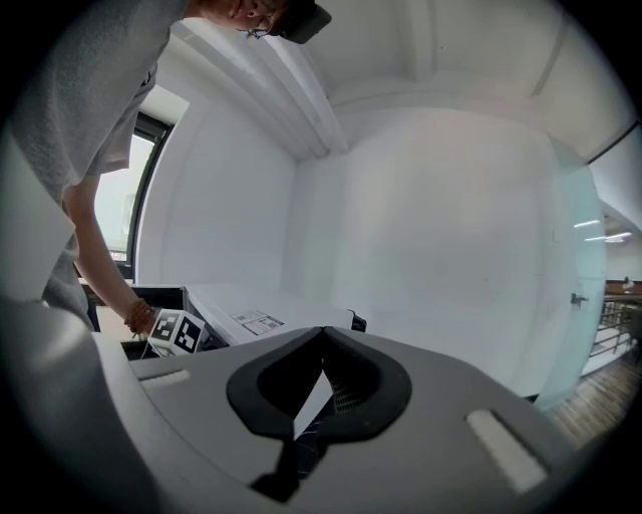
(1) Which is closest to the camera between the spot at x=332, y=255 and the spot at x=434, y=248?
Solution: spot at x=434, y=248
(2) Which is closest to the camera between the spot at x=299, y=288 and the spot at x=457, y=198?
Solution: spot at x=457, y=198
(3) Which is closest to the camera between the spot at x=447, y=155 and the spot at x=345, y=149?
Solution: spot at x=447, y=155
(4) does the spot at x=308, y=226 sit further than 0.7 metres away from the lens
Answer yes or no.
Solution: Yes.
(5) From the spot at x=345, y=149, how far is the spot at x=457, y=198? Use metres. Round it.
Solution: 0.94
